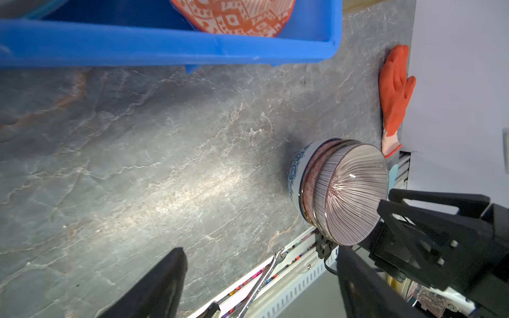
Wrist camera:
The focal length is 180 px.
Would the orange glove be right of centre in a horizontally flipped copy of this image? no
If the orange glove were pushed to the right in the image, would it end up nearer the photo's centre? no
